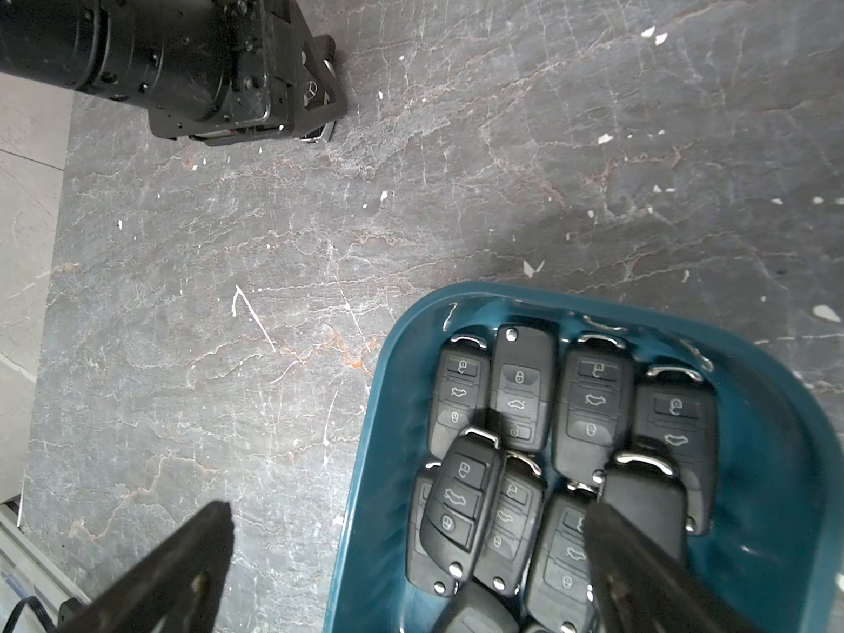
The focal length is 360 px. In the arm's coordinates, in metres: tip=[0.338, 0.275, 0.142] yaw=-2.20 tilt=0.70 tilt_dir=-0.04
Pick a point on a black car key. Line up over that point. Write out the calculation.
Black car key: at (503, 559)
Going straight down, the gripper lands at: (498, 437)
Gap right in the image ≈ -0.002 m
Gap up in the image ≈ -0.061 m
Image right, in the arm's axes = (cos(yaw), sin(yaw)) = (cos(-2.20), sin(-2.20)) = (-0.589, -0.808)
Image up, in the arm's axes = (-sin(yaw), cos(yaw)) = (0.808, -0.589)
Move = gap right × image right + gap up × image up = -0.002 × (-0.589, -0.808) + (-0.061) × (0.808, -0.589) = (-0.048, 0.038) m
Target = tip + move = (0.338, 0.275) + (-0.048, 0.038) = (0.290, 0.313) m
Distance to move = √((-0.048)² + 0.038²) = 0.061 m
Lined up before the move (within 0.02 m)? 0.061 ≥ 0.02, so no
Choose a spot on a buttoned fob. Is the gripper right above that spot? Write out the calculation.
Buttoned fob: at (463, 370)
Going straight down, the gripper lands at: (498, 437)
Gap right in the image ≈ -0.022 m
Gap up in the image ≈ 0.031 m
Image right, in the arm's axes = (cos(yaw), sin(yaw)) = (cos(-2.20), sin(-2.20)) = (-0.589, -0.808)
Image up, in the arm's axes = (-sin(yaw), cos(yaw)) = (0.808, -0.589)
Move = gap right × image right + gap up × image up = -0.022 × (-0.589, -0.808) + 0.031 × (0.808, -0.589) = (0.038, 0.000) m
Target = tip + move = (0.338, 0.275) + (0.038, 0.000) = (0.376, 0.275) m
Distance to move = √(0.038² + 0.000²) = 0.038 m
Lined up (within 0.02 m)? 0.038 ≥ 0.02, so no
